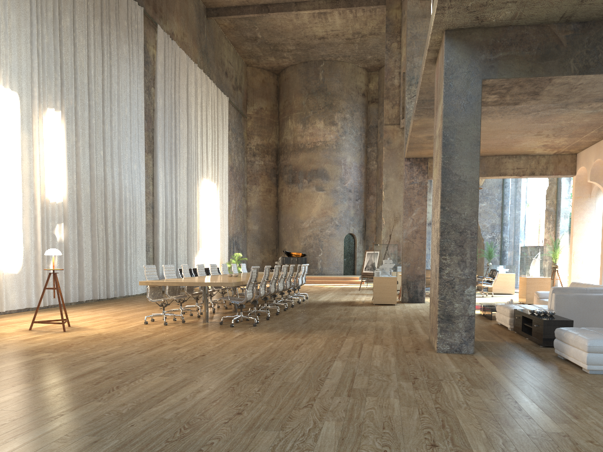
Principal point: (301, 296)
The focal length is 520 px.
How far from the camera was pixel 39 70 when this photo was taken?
36.1ft

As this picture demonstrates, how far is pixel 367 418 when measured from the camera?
3701mm

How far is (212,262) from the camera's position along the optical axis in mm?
22395

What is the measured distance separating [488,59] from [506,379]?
3.73m

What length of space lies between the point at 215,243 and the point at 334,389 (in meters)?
18.9

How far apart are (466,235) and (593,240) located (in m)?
8.85

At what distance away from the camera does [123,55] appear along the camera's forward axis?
47.6 ft

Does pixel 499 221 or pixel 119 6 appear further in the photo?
pixel 499 221

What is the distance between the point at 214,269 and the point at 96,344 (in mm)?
5972

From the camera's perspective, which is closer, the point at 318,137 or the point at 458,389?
the point at 458,389

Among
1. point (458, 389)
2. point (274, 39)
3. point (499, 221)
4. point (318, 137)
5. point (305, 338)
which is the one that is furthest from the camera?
point (318, 137)

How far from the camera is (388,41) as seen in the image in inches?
800

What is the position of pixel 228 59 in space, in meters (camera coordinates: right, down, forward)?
(-3.48, -11.23, 24.60)

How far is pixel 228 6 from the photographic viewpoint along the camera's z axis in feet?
69.9

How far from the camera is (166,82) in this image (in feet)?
56.8

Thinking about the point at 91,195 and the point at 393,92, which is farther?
the point at 393,92

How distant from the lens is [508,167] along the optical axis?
43.7 feet

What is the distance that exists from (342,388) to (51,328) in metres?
5.86

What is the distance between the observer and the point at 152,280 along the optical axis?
8.94 metres

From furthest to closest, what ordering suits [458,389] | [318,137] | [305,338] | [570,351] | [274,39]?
[318,137]
[274,39]
[305,338]
[570,351]
[458,389]

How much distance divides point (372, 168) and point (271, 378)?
25600 mm

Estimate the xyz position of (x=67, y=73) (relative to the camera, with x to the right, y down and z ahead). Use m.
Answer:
(-5.43, -5.16, 11.99)

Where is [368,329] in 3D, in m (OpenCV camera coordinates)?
(1.10, 0.55, 8.44)
